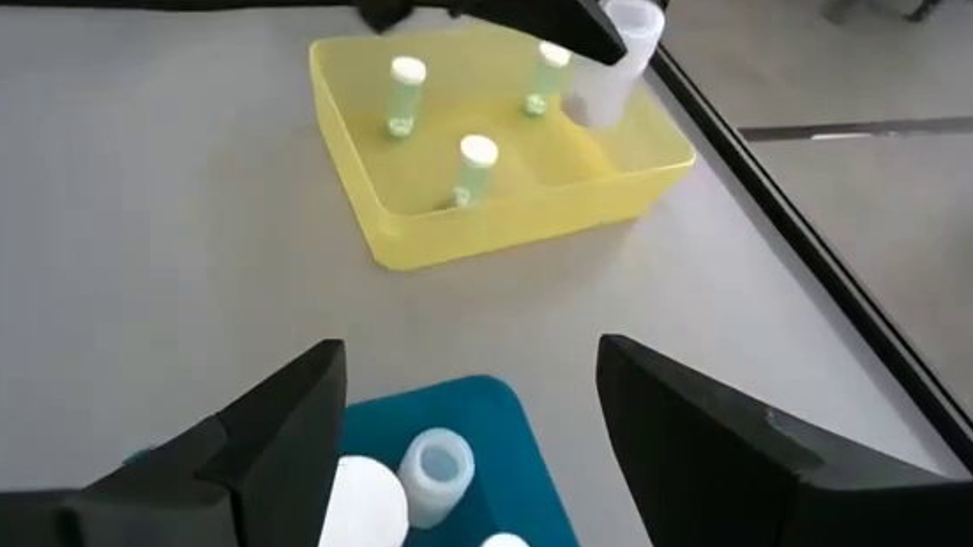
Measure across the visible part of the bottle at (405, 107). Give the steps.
Actual size: about 6.4 cm
Endpoints: (403, 137), (409, 56)
Apparent size = sqrt((409 - 403)^2 + (137 - 56)^2) = 81 px
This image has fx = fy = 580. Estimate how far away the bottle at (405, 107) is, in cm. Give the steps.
Distance from the camera = focal length * actual size / apparent size = 580 * 6.4 / 81 = 45.8 cm
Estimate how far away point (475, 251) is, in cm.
41.0
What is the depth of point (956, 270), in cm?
176.3
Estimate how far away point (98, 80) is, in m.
0.459
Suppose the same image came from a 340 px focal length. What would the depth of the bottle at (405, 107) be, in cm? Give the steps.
Distance from the camera = focal length * actual size / apparent size = 340 * 6.4 / 81 = 26.9 cm
